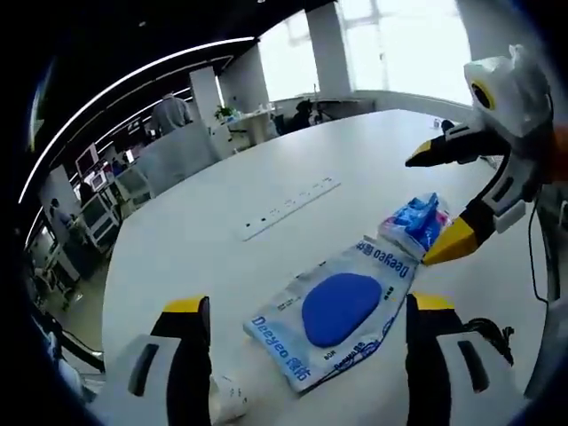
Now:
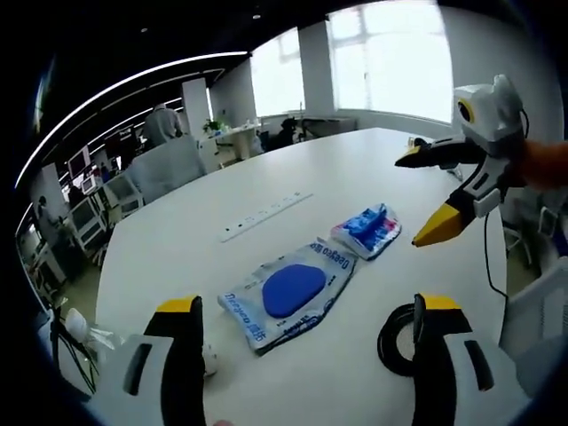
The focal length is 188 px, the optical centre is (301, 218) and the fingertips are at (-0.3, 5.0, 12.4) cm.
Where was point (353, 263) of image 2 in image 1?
[413, 269]
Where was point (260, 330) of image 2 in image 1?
[302, 366]
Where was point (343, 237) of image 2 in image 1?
[394, 235]
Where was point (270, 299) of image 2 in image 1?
[312, 322]
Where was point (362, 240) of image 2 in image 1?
[418, 238]
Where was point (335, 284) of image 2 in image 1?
[394, 298]
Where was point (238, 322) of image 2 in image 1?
[273, 357]
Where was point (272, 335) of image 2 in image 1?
[319, 371]
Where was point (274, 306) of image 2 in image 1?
[319, 332]
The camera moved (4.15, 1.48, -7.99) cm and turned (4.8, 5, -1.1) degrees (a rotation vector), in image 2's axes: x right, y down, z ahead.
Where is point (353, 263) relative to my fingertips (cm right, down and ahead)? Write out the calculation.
Same point in image 1: (413, 269)
Lens distortion: too large to triangulate
Estimated depth ~ 29.3 cm
Right of the camera ~ 8.5 cm
Down from the camera ~ 7.3 cm
Offset = (right, down, depth) - fingertips = (8.5, 7.3, 29.3) - (-0.3, 5.0, 12.4) = (8.8, 2.3, 16.9) cm
Between the fingers? no
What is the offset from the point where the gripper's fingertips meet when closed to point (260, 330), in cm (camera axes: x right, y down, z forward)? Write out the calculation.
Same point in image 1: (302, 366)
Lens distortion: too large to triangulate
Estimated depth ~ 21.9 cm
Right of the camera ~ -5.6 cm
Down from the camera ~ 15.2 cm
Offset = (right, down, depth) - fingertips = (-5.6, 15.2, 21.9) - (-0.3, 5.0, 12.4) = (-5.3, 10.2, 9.5) cm
Between the fingers? no
